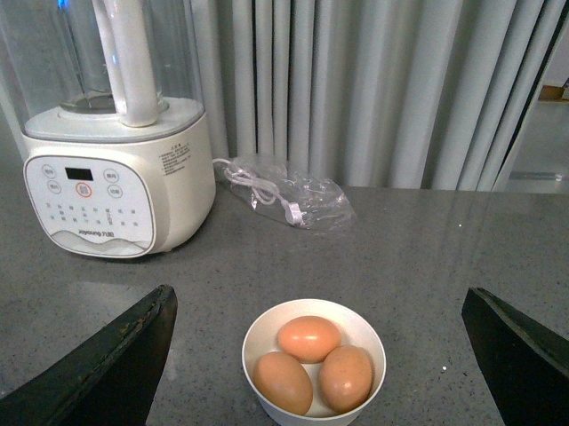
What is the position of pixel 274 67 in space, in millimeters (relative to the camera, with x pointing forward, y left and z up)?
(569, 18, 242)

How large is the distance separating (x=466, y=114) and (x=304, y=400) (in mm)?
547

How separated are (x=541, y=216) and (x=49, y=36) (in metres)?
0.747

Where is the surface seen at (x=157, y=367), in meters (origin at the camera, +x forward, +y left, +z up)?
(0.090, 0.033, -0.039)

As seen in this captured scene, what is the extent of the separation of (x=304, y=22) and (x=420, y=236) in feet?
1.190

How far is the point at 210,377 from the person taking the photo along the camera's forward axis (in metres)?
0.319

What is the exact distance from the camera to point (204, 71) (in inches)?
22.11

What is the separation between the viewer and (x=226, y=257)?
0.473 meters

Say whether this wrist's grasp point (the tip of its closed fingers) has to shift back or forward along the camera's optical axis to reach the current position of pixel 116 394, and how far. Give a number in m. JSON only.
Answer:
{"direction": "back", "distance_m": 0.026}

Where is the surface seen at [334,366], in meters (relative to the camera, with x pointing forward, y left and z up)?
(0.283, -0.040, -0.120)

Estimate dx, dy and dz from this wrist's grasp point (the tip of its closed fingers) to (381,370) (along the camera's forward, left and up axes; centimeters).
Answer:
(17.9, -6.9, -9.9)

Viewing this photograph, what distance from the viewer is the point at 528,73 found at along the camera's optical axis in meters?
0.547

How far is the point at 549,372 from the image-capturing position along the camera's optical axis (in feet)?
0.230

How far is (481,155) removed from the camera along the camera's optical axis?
2.098 ft

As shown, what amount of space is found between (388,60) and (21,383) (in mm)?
619

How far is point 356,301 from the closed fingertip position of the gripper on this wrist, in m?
0.325

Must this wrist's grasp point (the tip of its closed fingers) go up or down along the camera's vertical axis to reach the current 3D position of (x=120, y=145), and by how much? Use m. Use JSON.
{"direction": "up", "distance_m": 0.097}

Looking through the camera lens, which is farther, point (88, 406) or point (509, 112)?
point (509, 112)

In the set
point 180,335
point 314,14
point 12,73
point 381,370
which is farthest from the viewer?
point 314,14

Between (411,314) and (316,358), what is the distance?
0.141 m

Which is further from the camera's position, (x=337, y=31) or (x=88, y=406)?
(x=337, y=31)

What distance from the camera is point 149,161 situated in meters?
0.382

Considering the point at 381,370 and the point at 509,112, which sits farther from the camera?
the point at 509,112

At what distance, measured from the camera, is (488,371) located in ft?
0.291

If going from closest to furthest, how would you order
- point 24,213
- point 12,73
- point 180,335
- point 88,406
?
point 88,406 → point 180,335 → point 12,73 → point 24,213

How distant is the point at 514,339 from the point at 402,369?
0.928 feet

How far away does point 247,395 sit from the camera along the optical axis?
0.305 meters
